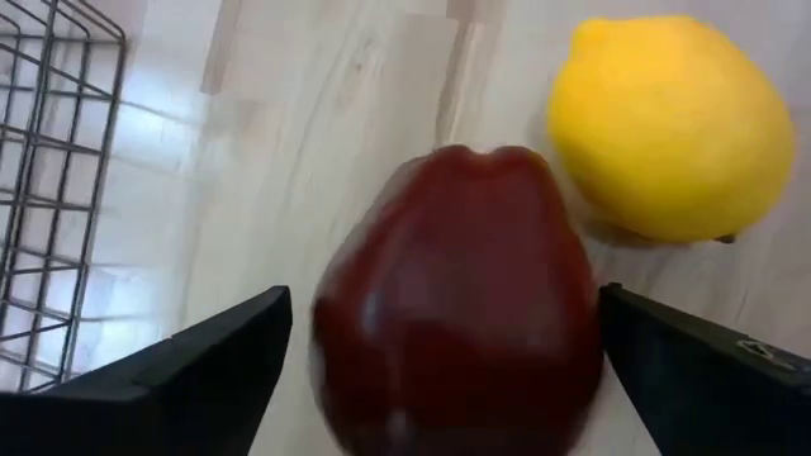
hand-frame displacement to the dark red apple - right by 0.1 centimetres, then up by 1.0 centimetres, then back by 1.5 centimetres
